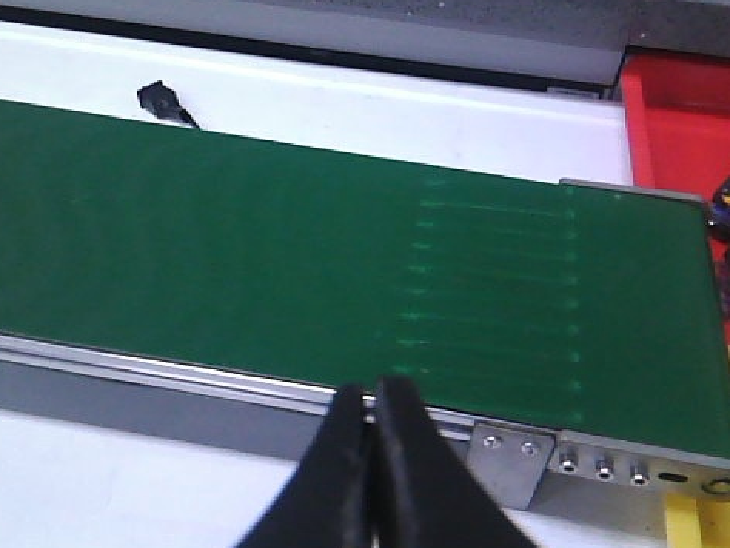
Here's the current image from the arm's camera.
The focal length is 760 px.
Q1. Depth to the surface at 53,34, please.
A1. about 23.2 inches

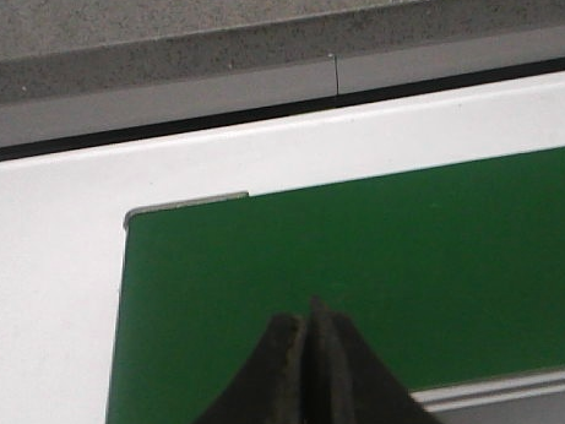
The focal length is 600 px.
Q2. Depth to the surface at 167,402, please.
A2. about 11.4 inches

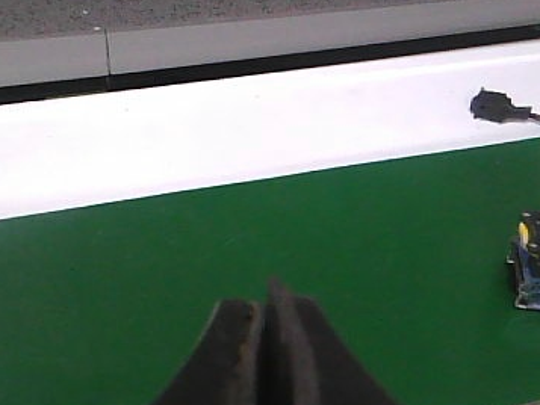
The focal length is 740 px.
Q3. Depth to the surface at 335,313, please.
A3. about 13.3 inches

